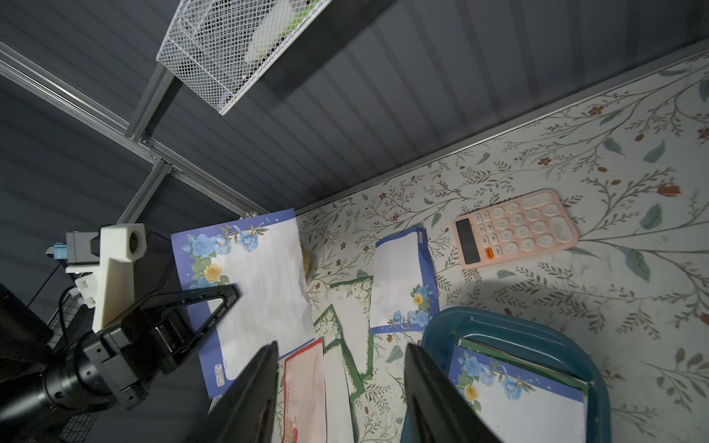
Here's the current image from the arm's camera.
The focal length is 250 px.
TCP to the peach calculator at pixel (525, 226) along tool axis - 9.6 inches
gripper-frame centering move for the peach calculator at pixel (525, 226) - right 9.9 inches, down 3.1 inches
